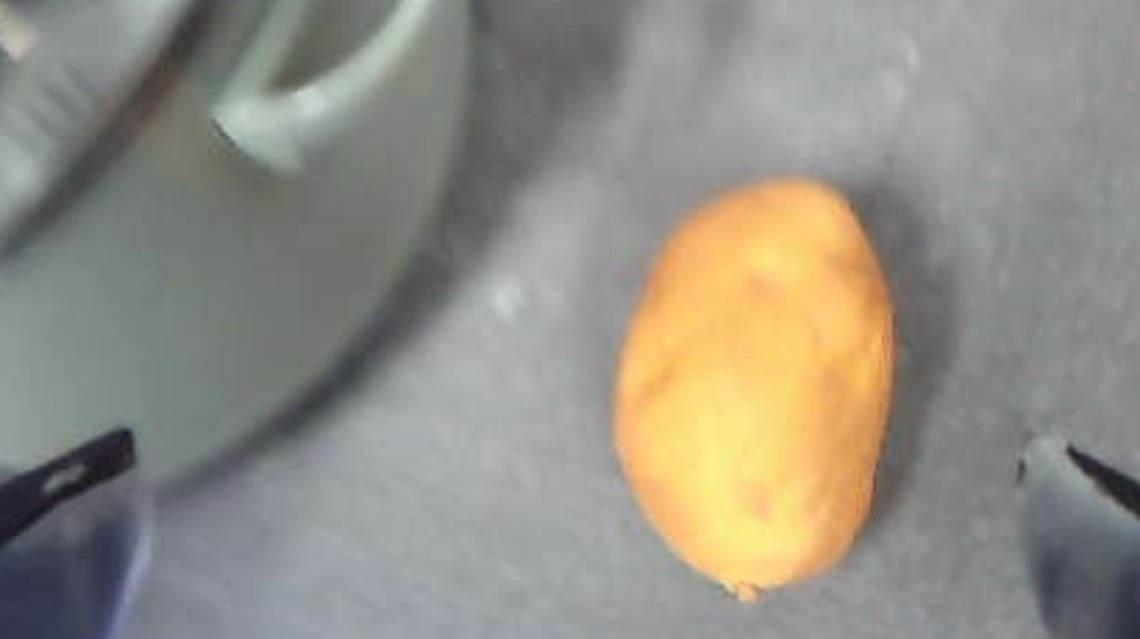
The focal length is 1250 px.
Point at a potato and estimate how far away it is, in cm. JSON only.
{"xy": [757, 382], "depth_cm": 26.9}
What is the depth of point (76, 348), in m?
0.257
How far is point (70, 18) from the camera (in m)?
0.393
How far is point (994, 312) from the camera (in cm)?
31.5
